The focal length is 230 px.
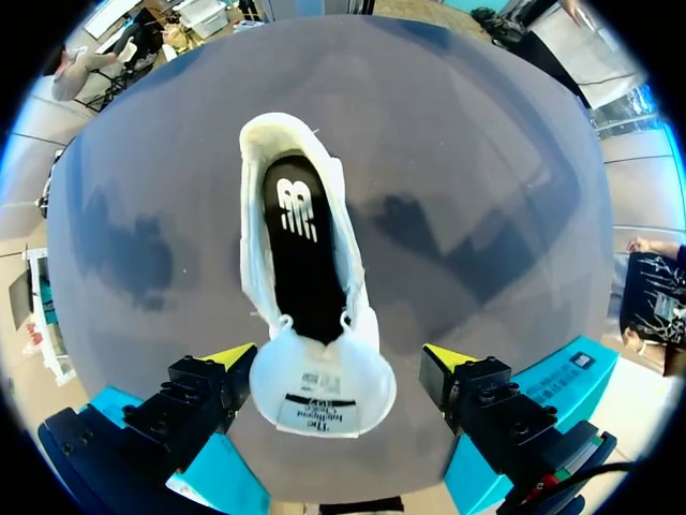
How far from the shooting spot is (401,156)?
0.760ft

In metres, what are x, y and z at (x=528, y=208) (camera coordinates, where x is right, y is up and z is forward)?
(0.278, 0.080, 0.244)

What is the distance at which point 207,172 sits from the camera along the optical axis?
0.736ft

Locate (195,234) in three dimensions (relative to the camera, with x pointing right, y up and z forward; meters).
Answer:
(-0.175, 0.034, 0.232)

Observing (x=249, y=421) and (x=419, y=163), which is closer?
(x=419, y=163)

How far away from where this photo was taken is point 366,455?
0.276 m

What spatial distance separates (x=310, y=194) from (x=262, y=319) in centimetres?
15.1

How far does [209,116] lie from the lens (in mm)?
215

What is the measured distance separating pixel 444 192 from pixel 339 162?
12.6 centimetres

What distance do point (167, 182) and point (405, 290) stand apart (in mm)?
333

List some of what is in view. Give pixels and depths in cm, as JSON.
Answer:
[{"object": "shoe", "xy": [302, 252], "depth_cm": 19.8}]

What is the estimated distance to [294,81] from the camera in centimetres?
21.6

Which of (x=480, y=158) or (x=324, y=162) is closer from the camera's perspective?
(x=324, y=162)

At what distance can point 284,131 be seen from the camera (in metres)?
0.123

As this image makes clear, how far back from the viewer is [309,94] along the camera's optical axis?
0.719 ft

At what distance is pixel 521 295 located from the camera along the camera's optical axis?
256 millimetres

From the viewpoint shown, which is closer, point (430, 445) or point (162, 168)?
point (162, 168)

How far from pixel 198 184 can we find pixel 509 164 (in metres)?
0.418
